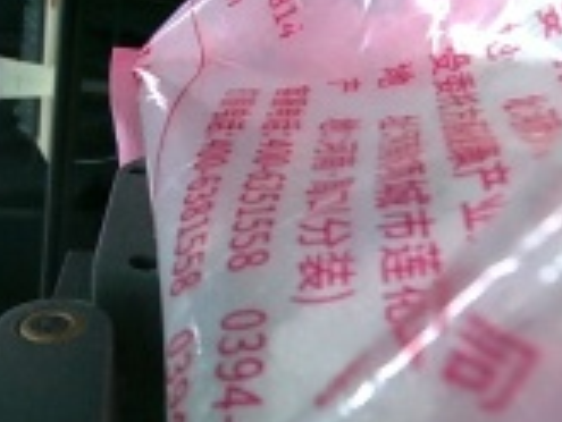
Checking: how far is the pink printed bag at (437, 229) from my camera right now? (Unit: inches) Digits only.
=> 3.0
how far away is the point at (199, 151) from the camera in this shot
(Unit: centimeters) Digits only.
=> 9.7
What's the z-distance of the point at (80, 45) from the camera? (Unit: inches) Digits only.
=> 49.6
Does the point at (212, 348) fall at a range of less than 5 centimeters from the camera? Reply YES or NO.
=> NO
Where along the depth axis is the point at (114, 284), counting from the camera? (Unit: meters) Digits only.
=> 0.091
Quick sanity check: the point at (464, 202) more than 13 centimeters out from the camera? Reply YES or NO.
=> NO
